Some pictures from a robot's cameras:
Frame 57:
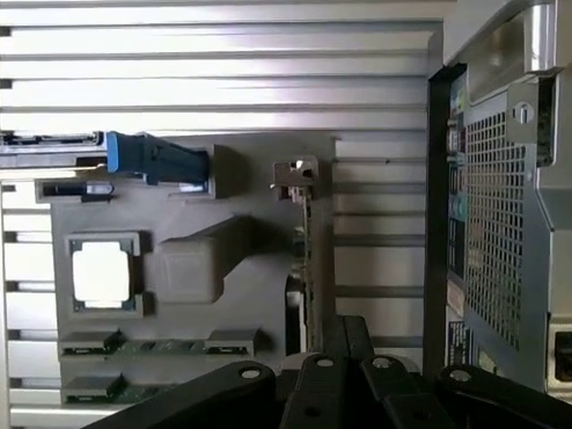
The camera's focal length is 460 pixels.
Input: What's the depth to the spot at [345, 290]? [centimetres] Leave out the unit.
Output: 35.0
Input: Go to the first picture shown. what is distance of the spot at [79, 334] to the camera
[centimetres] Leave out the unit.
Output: 35.4
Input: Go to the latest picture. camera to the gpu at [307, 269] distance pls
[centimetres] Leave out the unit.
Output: 26.9
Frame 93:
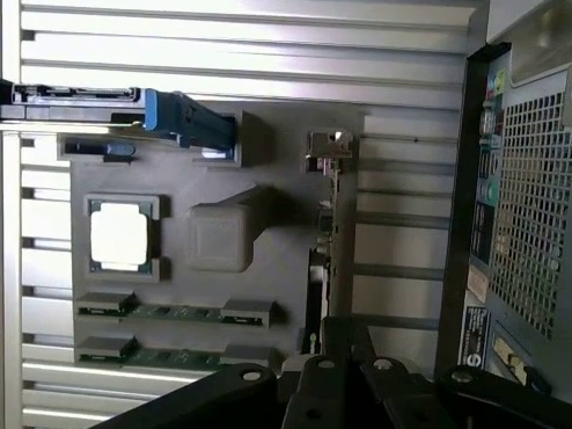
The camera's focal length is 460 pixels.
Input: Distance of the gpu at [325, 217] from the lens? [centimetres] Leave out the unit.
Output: 27.0
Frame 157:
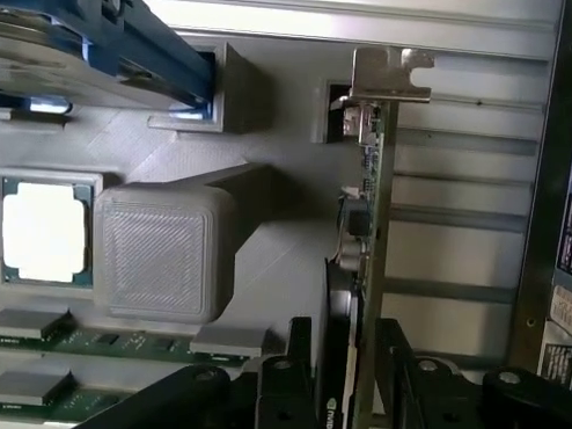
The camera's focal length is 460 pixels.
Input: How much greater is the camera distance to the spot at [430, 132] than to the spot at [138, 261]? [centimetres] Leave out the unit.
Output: 13.2
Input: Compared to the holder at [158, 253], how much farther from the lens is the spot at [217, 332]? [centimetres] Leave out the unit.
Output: 14.3
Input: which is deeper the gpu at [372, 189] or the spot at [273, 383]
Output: gpu at [372, 189]
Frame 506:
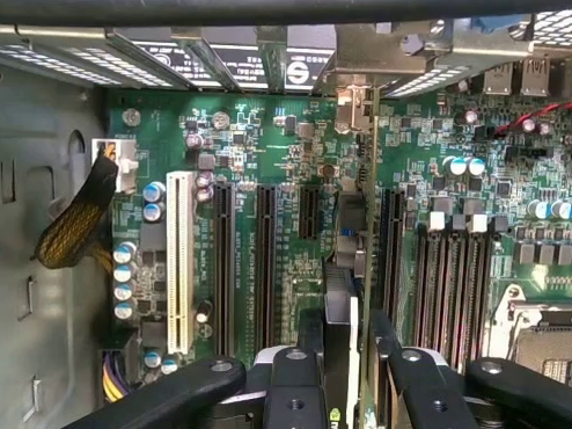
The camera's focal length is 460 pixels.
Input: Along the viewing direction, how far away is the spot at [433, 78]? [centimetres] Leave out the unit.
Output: 14.4
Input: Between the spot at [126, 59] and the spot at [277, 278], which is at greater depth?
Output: spot at [277, 278]
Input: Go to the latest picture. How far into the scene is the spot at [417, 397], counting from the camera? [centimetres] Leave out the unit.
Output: 8.9
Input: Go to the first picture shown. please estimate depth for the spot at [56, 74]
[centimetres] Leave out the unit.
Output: 36.0
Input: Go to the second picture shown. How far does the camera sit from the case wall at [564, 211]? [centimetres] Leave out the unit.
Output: 19.0
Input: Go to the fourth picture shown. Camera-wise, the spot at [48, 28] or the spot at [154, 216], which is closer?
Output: spot at [48, 28]
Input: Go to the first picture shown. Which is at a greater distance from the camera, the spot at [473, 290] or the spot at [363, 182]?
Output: spot at [363, 182]
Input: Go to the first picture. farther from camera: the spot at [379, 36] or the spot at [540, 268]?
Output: spot at [379, 36]
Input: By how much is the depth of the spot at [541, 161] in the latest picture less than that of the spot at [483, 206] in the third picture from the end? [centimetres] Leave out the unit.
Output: 7.7
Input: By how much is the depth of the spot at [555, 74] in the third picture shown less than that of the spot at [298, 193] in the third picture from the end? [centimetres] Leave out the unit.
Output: 13.6
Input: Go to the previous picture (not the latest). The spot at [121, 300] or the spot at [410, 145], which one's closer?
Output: spot at [121, 300]
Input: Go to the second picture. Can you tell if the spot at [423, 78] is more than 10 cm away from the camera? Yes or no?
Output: yes
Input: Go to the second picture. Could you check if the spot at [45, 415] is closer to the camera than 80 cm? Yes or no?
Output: yes
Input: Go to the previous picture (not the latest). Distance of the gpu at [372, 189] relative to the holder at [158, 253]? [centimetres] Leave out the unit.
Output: 8.7
